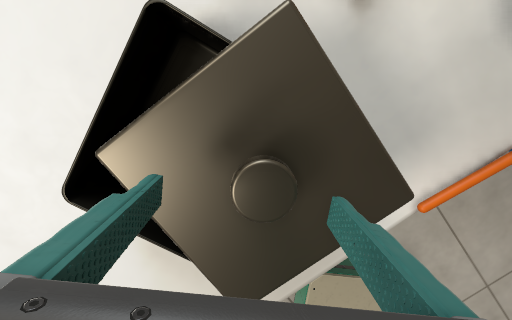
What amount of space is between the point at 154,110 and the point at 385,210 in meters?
0.247

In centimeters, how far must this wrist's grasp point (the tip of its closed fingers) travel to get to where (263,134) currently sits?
7.3

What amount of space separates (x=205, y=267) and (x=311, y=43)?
9.56 inches

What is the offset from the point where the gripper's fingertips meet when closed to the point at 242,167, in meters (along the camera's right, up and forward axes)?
(-0.004, 0.025, 0.008)

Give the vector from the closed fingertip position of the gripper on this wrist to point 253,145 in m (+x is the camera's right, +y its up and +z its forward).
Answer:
(0.004, 0.045, 0.048)

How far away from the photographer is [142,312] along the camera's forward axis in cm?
6.3

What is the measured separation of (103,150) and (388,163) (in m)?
0.273

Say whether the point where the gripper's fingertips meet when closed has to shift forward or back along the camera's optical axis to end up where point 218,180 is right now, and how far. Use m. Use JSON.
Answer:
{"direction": "forward", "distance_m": 0.054}

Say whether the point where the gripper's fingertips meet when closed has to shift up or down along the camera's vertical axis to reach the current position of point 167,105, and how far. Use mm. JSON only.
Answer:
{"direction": "up", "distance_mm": 81}

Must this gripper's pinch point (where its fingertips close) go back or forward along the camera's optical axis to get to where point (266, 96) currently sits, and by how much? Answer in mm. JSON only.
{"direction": "forward", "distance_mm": 38}

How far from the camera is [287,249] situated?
0.280 meters

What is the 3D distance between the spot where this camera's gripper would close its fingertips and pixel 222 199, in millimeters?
65

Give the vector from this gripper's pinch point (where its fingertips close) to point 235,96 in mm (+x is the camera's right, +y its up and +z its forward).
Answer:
(-12, 89, 37)

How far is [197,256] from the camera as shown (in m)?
0.278

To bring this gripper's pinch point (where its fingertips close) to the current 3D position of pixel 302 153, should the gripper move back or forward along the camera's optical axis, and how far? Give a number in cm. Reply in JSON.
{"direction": "forward", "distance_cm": 5.1}

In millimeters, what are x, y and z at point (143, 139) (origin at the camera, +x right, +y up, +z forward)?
(-105, 19, 249)

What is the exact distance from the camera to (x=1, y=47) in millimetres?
338

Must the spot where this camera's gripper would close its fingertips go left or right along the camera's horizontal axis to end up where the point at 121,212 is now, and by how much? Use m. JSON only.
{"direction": "left", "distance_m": 0.061}

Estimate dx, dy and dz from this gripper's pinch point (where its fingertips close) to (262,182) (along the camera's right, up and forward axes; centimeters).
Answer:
(1.2, 1.3, 0.9)

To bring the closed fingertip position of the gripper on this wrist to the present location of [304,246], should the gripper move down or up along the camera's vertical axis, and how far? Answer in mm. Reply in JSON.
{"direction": "down", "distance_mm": 59}
